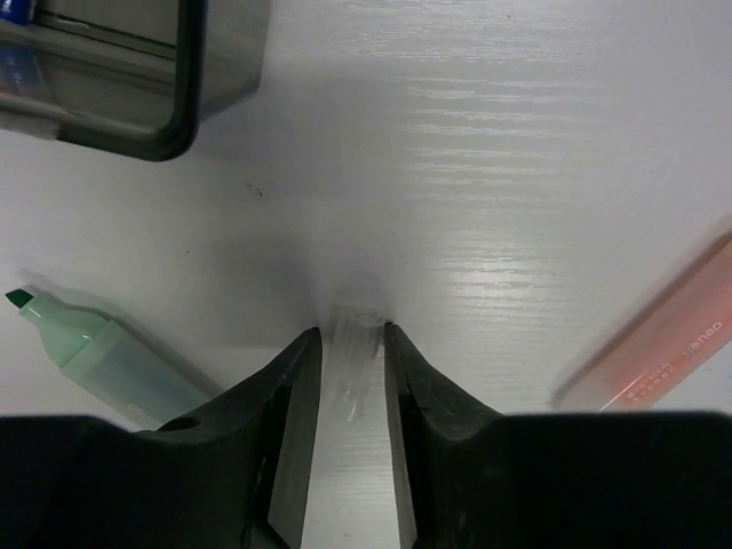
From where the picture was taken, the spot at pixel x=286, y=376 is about 9.9 cm away.
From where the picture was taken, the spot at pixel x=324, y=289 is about 14.4 cm away.
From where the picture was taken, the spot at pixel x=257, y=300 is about 14.5 cm away.
